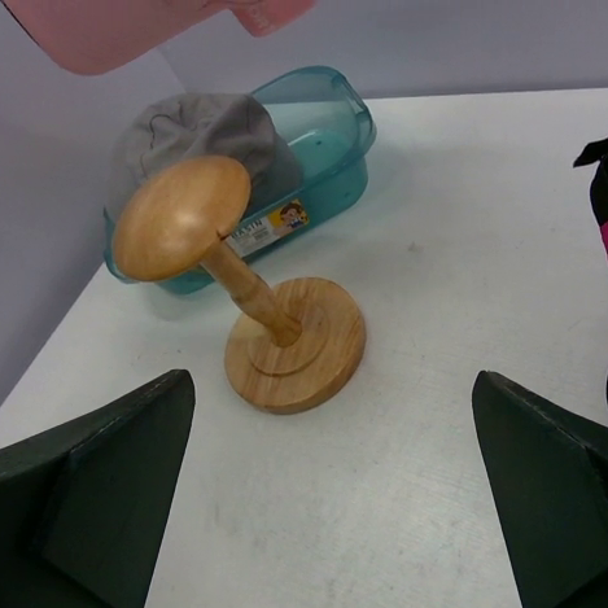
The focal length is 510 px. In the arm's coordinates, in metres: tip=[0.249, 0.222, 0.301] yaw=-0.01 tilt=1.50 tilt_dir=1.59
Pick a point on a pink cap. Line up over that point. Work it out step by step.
Pink cap: at (90, 38)
Spot straight below the gripper: (494, 553)
Gap right in the picture ≈ -0.159 m
Gap up in the picture ≈ 0.270 m
Picture right, in the arm's axes = (cos(yaw), sin(yaw)) = (cos(-0.01), sin(-0.01)) = (1.000, -0.010)
Picture up, in the arm's axes = (-sin(yaw), cos(yaw)) = (0.010, 1.000)
Move = gap right · picture right + gap up · picture up = -0.159 · (1.000, -0.010) + 0.270 · (0.010, 1.000) = (-0.156, 0.272) m
Goal = tip + move = (0.249, 0.222) + (-0.156, 0.272) = (0.093, 0.494) m
Length of the move = √((-0.156)² + 0.272²) = 0.314 m
Lined up already (within 0.02 m)? 0.314 ≥ 0.02, so no
